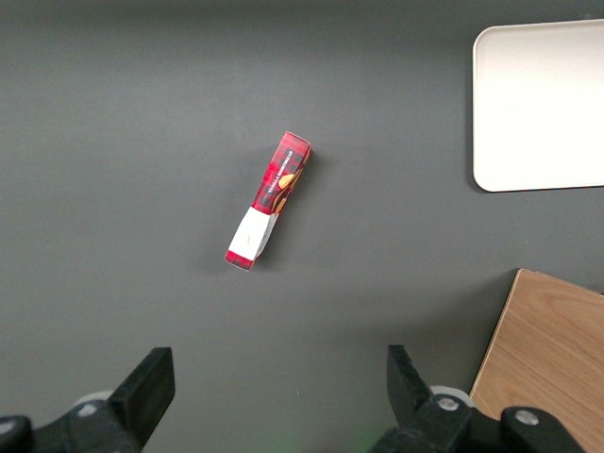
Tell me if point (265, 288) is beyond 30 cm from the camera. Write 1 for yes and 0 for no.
1
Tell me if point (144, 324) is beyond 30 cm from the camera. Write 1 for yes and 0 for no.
1
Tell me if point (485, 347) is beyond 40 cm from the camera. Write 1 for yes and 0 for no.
1
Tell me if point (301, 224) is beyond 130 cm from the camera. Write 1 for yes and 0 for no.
0
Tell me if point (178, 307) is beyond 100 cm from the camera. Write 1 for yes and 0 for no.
0
